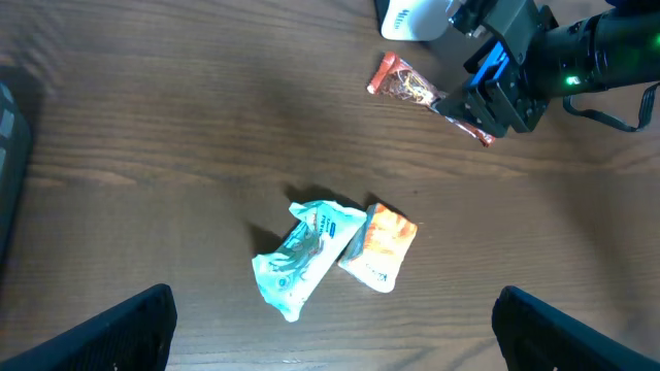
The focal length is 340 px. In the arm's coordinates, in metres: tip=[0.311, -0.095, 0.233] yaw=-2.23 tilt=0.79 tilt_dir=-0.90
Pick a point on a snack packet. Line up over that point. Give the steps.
Snack packet: pixel (290, 269)
Spot straight below the gripper: (275, 294)
Error right in the image ≈ 0.012 m
Error up in the image ≈ 0.021 m
Image right, in the arm's axes = (cos(yaw), sin(yaw)) = (cos(-2.23), sin(-2.23)) = (-0.612, -0.790)
Image up, in the arm's axes = (-sin(yaw), cos(yaw)) = (0.790, -0.612)
Move = error right × image right + error up × image up = 0.012 × (-0.612, -0.790) + 0.021 × (0.790, -0.612) = (0.009, -0.022) m
New position = tip + move = (0.311, -0.095) + (0.009, -0.022) = (0.320, -0.117) m
Length of the move = √(0.009² + (-0.022)²) = 0.024 m
Lined up before moving (within 0.02 m)? 0.024 ≥ 0.02, so no
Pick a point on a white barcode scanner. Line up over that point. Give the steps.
White barcode scanner: pixel (414, 20)
Spot straight below the gripper: (275, 294)
Error right in the image ≈ 0.146 m
Error up in the image ≈ 0.317 m
Image right, in the arm's axes = (cos(yaw), sin(yaw)) = (cos(-2.23), sin(-2.23)) = (-0.612, -0.790)
Image up, in the arm's axes = (-sin(yaw), cos(yaw)) = (0.790, -0.612)
Move = error right × image right + error up × image up = 0.146 × (-0.612, -0.790) + 0.317 × (0.790, -0.612) = (0.161, -0.309) m
New position = tip + move = (0.311, -0.095) + (0.161, -0.309) = (0.472, -0.404) m
Length of the move = √(0.161² + (-0.309)²) = 0.348 m
Lined up before moving (within 0.02 m)? 0.348 ≥ 0.02, so no
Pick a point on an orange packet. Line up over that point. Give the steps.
Orange packet: pixel (397, 81)
Spot straight below the gripper: (275, 294)
Error right in the image ≈ 0.134 m
Error up in the image ≈ 0.248 m
Image right, in the arm's axes = (cos(yaw), sin(yaw)) = (cos(-2.23), sin(-2.23)) = (-0.612, -0.790)
Image up, in the arm's axes = (-sin(yaw), cos(yaw)) = (0.790, -0.612)
Move = error right × image right + error up × image up = 0.134 × (-0.612, -0.790) + 0.248 × (0.790, -0.612) = (0.114, -0.258) m
New position = tip + move = (0.311, -0.095) + (0.114, -0.258) = (0.425, -0.353) m
Length of the move = √(0.114² + (-0.258)²) = 0.282 m
Lined up before moving (within 0.02 m)? 0.282 ≥ 0.02, so no
